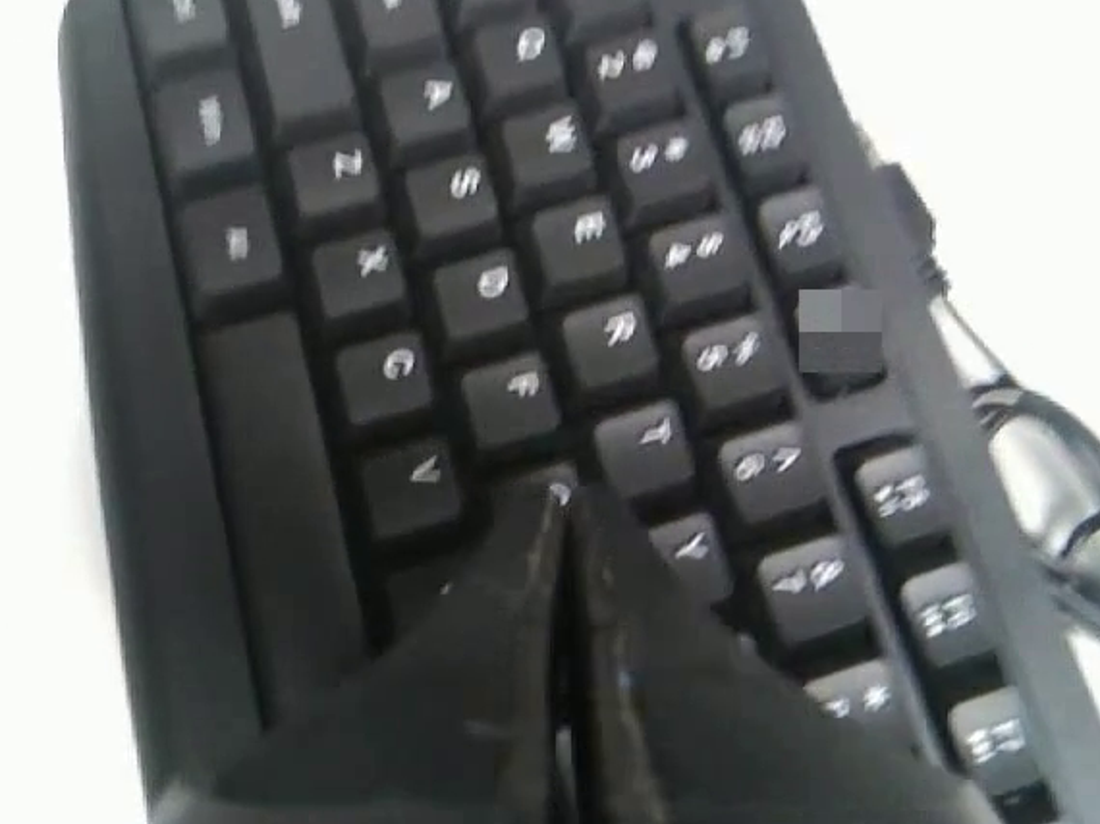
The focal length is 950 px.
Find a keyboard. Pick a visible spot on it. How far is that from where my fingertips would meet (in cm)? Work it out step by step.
Where the fingertips would meet: at (567, 607), depth ≈ 12.0 cm
Keyboard: at (520, 168), depth ≈ 16.8 cm
Forward = object depth - fingertip depth = 16.8 - 12.0 = 4.8 cm
Right of the fingertips ≈ -0.8 cm
Down from the fingertips ≈ -6.4 cm
Straight-line distance = √(forward² + right² + down²) = √(4.8² + (-0.8)² + (-6.4)²) = 8.0 cm
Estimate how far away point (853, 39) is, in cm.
20.9
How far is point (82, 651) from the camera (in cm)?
16.3
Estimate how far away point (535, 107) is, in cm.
17.5
